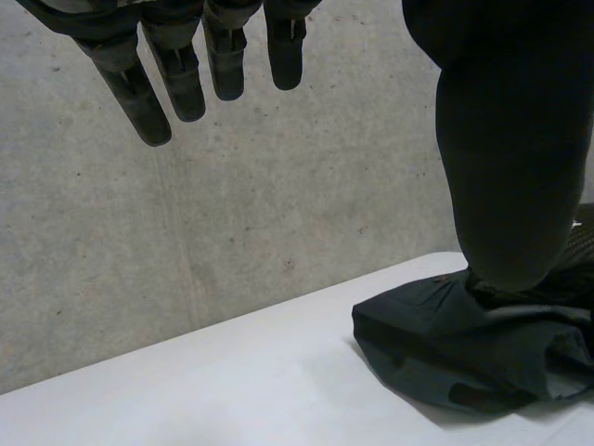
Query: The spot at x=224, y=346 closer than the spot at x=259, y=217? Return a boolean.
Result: true
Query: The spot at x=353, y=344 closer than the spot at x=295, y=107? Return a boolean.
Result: true
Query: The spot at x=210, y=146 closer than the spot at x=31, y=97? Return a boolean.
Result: false
